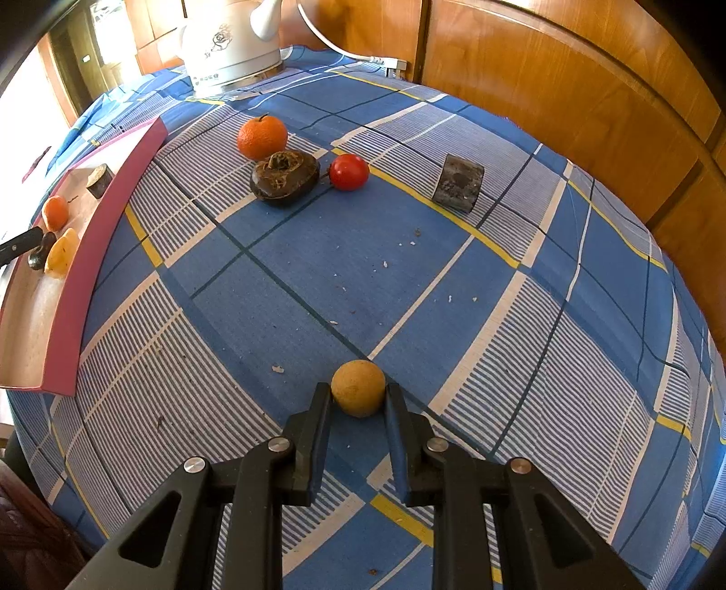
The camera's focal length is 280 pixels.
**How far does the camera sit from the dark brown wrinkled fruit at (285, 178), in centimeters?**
15 cm.

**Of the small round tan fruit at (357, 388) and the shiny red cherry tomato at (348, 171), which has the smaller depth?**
The small round tan fruit sits closer.

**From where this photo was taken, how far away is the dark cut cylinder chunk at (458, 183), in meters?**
Around 0.15 m.

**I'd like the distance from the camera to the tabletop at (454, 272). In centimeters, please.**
Close to 15 cm.

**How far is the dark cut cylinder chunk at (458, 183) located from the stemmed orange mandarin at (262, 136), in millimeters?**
About 142 mm, straight-line.

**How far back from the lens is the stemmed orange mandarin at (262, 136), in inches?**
6 in.

